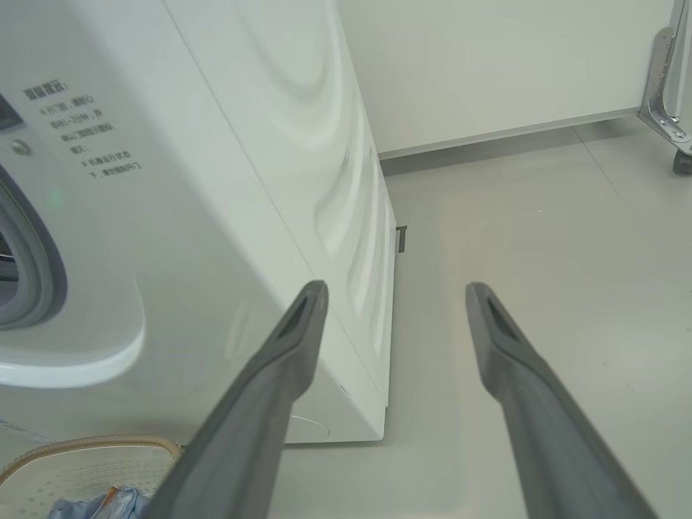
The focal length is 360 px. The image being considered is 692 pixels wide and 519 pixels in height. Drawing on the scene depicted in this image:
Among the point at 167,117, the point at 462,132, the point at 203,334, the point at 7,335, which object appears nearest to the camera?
the point at 167,117

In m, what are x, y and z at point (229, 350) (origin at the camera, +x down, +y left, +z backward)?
(0.071, 0.091, -0.287)

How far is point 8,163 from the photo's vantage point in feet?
0.66

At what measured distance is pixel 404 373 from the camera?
19.64 inches

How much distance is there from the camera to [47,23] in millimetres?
132

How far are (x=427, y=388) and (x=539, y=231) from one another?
13.95 inches

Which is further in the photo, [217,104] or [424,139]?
[424,139]

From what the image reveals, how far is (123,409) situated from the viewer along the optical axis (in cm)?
39.9

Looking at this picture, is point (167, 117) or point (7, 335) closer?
point (167, 117)

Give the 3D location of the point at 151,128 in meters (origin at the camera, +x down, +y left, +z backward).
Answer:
(-0.057, 0.084, -0.159)

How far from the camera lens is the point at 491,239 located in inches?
24.93

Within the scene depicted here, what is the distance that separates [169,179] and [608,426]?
1.584 ft

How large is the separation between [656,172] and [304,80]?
70.3 cm

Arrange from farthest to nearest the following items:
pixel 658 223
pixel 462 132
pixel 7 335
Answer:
pixel 462 132, pixel 658 223, pixel 7 335

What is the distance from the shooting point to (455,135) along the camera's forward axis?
76.0cm

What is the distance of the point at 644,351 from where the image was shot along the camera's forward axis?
411 mm

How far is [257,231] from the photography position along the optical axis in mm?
221

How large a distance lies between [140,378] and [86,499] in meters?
0.26

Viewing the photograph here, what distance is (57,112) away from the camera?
0.16 metres

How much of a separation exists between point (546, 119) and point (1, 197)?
0.84 m

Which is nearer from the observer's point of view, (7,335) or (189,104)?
(189,104)

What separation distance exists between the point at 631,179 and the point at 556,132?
0.25 m

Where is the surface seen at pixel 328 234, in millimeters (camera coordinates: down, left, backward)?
(-24, 17, -335)
